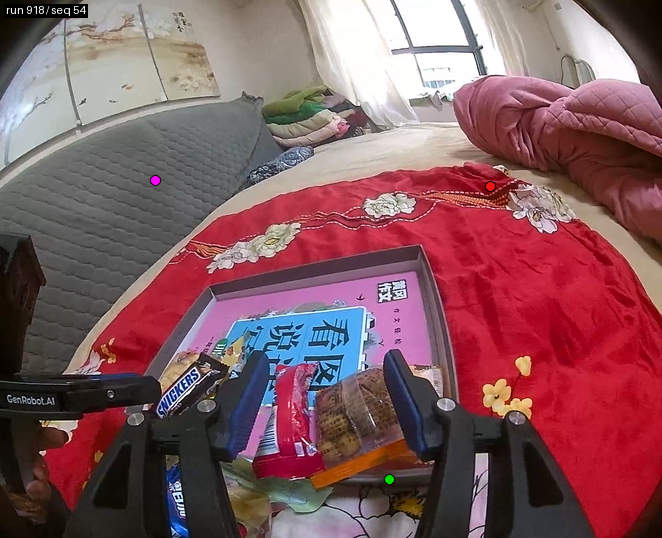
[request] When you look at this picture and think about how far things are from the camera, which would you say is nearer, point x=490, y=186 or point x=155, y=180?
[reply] point x=490, y=186
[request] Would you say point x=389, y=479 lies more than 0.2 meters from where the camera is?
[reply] nope
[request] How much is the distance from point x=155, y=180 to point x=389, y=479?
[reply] approximately 1.041 meters
